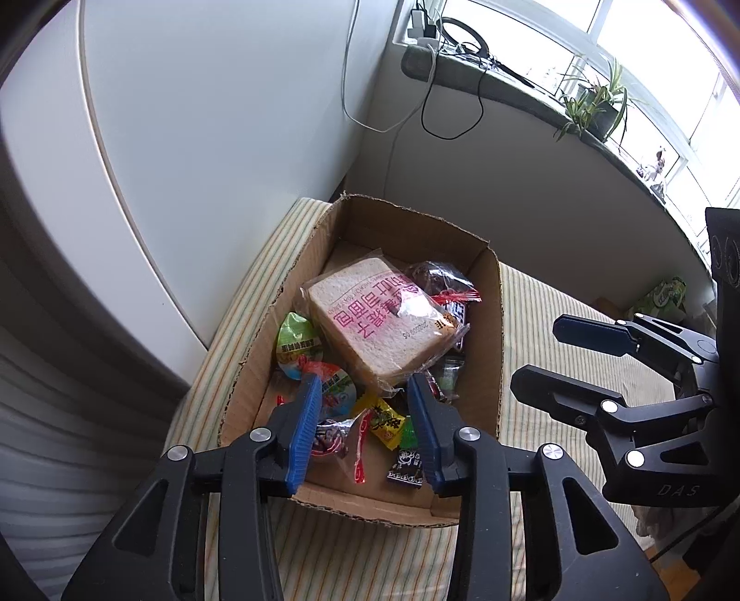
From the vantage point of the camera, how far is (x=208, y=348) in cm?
23.0

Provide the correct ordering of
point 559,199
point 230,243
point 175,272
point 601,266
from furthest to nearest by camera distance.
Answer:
point 601,266 → point 559,199 → point 230,243 → point 175,272

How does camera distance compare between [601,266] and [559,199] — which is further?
[601,266]

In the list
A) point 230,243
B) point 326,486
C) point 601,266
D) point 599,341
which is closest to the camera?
point 599,341

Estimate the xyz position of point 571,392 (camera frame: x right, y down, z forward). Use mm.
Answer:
(85, 35, 89)

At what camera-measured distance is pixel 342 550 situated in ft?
0.51

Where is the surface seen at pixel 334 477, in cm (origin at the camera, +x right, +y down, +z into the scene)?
(-2.3, 12.8, 18.5)

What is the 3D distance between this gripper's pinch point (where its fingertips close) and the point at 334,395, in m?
0.07

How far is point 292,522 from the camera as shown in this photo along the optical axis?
162 millimetres

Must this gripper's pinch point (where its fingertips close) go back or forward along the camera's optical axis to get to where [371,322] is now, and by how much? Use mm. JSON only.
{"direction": "forward", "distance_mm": 75}

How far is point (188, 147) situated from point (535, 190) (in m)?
0.74

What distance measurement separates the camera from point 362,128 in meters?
0.55

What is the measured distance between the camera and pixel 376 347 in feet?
0.64

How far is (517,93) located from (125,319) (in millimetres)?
721

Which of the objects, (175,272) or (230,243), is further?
(230,243)

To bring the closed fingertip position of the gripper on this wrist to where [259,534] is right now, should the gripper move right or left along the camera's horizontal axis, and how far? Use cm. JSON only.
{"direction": "left", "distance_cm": 2.2}

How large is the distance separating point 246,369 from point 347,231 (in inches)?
7.81

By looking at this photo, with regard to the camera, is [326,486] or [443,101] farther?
[443,101]

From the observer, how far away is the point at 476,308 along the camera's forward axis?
0.858ft

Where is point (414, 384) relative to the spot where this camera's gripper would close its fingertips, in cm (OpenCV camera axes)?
(1.9, -0.6, -2.8)

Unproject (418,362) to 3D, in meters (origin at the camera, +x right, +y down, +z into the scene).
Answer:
(0.039, 0.039, 0.199)

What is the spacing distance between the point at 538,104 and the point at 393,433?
68.3cm

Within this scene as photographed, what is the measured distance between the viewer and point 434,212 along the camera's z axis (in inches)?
28.97

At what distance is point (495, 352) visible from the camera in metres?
0.21

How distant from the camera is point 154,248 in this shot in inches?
5.02

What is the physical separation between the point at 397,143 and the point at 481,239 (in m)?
0.47

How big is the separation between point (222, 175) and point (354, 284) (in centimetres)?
13.4
